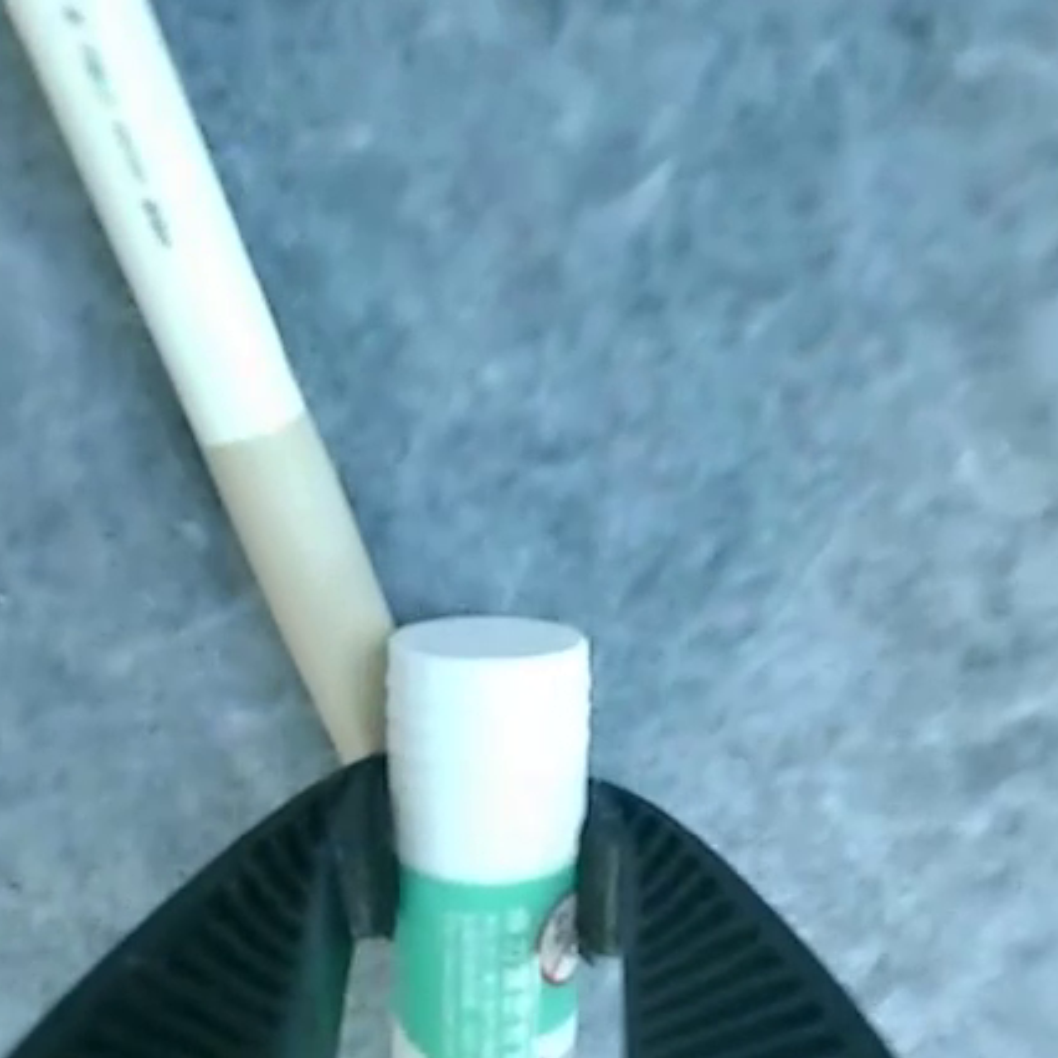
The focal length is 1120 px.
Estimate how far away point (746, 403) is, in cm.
12.9
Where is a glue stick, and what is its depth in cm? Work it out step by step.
Position in the image: (485, 870)
Endpoints: (401, 904), (574, 904)
Apparent size = 574 − 401 = 173 px
Real size ≈ 1.9 cm
Depth = focal length × real size ÷ apparent size = 1120 × 1.9 ÷ 173 = 12.3 cm
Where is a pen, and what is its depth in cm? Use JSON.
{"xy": [185, 276], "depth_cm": 11.5}
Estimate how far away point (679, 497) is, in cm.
13.3
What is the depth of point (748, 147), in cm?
11.9
